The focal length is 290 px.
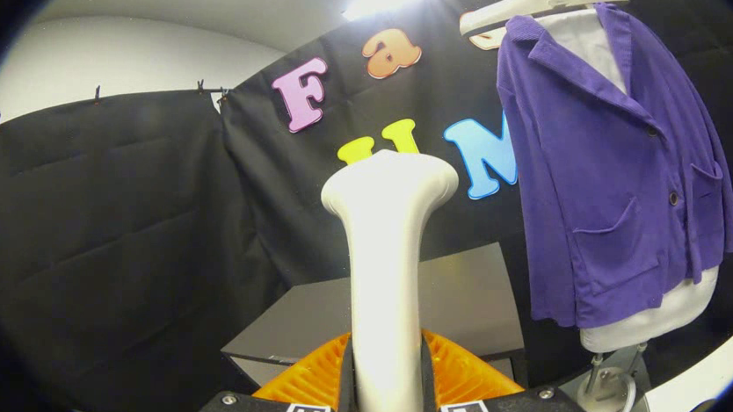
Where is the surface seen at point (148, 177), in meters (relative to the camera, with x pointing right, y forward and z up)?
(-0.858, 0.885, 0.129)

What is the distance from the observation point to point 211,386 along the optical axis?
0.767 meters

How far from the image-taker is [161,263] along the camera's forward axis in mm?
838

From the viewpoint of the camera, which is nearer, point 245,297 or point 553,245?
point 553,245

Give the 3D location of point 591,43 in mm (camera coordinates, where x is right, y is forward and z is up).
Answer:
(383, 299, 330)

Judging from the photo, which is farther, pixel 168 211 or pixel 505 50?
pixel 168 211

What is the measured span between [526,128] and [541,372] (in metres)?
1.056

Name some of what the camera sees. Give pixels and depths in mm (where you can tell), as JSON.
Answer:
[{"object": "white dress form", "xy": [649, 321]}, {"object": "garment steamer", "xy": [387, 296], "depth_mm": 120}, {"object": "white curved strip", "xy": [709, 382]}]

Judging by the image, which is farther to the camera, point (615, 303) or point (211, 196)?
point (211, 196)

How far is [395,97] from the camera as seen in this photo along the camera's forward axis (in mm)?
1056

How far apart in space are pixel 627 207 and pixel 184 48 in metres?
2.524

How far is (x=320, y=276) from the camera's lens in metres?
1.211

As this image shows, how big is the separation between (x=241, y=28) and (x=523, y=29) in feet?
8.838

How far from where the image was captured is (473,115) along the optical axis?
3.079ft

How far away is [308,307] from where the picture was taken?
1.842 ft

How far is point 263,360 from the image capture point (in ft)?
1.287

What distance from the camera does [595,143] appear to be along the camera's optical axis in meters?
0.340

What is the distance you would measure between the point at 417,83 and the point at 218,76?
160.0 centimetres
